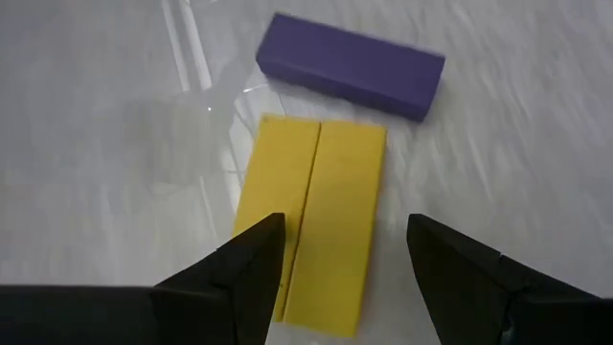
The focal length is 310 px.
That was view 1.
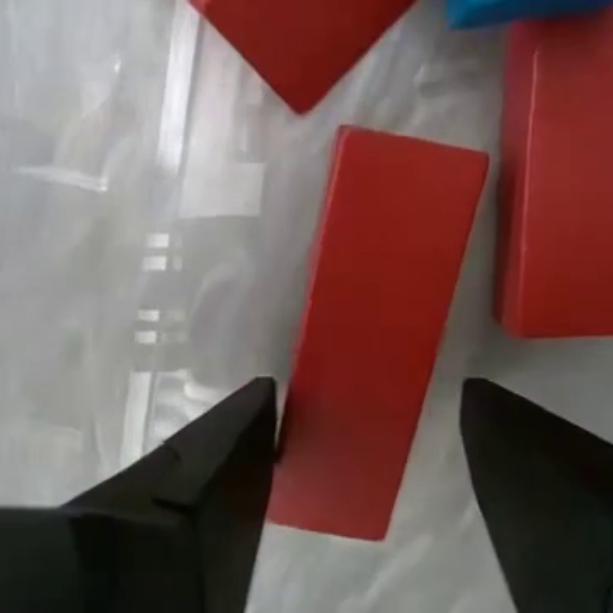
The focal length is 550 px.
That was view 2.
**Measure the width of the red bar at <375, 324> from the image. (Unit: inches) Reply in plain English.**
About 1.0 inches, judging by the image.

